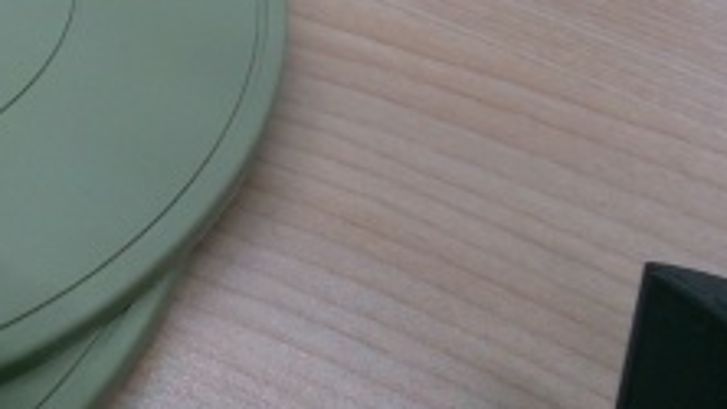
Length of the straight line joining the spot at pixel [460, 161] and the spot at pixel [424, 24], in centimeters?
3.6 centimeters
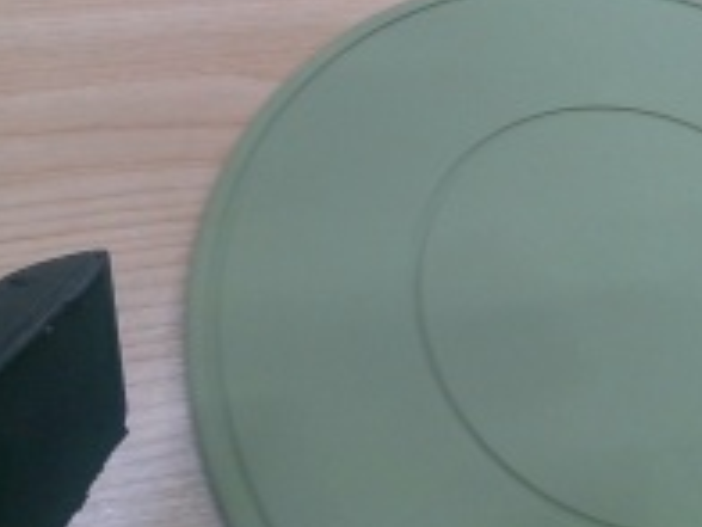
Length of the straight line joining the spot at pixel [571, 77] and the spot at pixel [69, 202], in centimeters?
10.3 centimeters
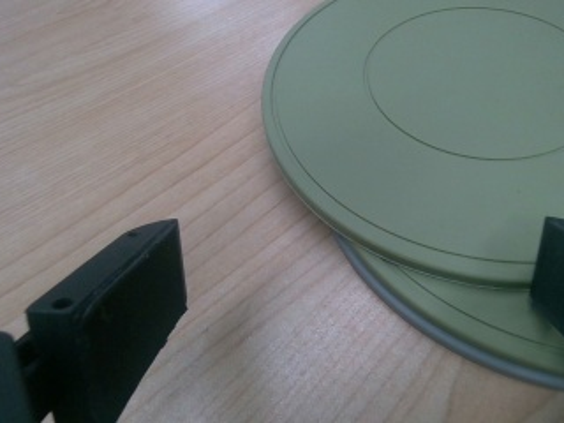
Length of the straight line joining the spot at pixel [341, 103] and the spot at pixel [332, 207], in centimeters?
3.7 centimeters
